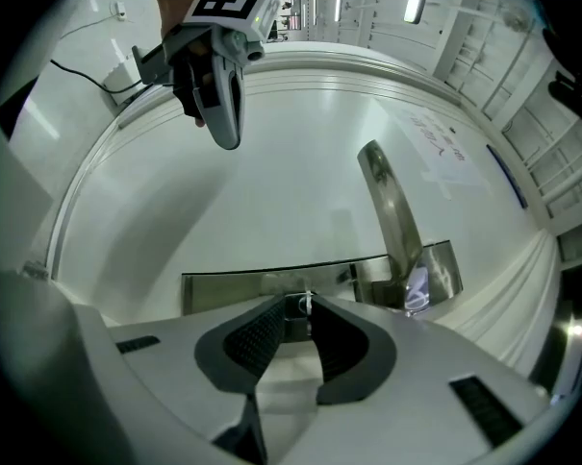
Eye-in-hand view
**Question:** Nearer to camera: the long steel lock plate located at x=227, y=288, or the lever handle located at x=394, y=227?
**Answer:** lever handle

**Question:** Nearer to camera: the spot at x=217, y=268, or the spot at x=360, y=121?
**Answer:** spot at x=217, y=268

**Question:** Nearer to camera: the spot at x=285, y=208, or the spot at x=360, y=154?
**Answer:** spot at x=360, y=154

